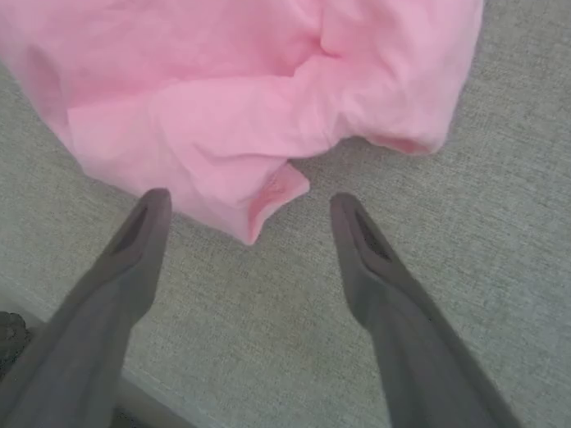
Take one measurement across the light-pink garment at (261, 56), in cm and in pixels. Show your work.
Real span ≈ 16.2 cm
Edges: (0, 56), (471, 56)
Apparent span = 471 − 0 = 471 px
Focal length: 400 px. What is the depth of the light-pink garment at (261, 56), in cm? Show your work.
Distance = focal length × real span / apparent span = 400 × 16.2 / 471 = 13.8 cm
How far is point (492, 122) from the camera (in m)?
0.153
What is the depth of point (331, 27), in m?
0.124
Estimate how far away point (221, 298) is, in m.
0.176
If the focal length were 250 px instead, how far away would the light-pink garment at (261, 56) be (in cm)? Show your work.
Distance = focal length × real span / apparent span = 250 × 16.2 / 471 = 8.6 cm
